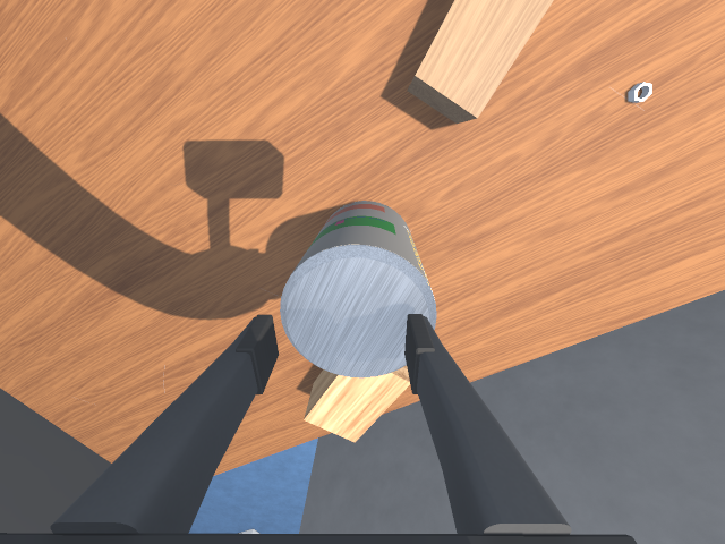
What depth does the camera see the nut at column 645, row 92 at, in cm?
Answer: 17.3 centimeters
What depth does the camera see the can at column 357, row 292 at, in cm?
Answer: 12.0 centimeters
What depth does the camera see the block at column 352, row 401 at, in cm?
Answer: 24.1 centimeters
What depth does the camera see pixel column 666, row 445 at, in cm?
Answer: 40.6 centimeters
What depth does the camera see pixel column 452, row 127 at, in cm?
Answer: 18.8 centimeters
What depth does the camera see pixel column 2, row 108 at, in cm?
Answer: 19.7 centimeters
